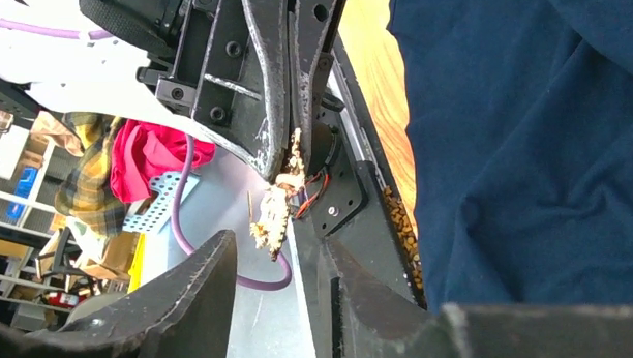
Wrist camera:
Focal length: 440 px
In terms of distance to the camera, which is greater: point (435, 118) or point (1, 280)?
point (1, 280)
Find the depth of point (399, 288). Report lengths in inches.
14.1 inches
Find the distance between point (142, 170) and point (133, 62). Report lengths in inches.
15.7 inches
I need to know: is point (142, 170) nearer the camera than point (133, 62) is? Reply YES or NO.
NO
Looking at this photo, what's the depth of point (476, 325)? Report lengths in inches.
1.3 inches
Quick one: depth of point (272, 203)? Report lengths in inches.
5.9 inches
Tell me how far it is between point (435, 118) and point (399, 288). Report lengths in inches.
5.7 inches
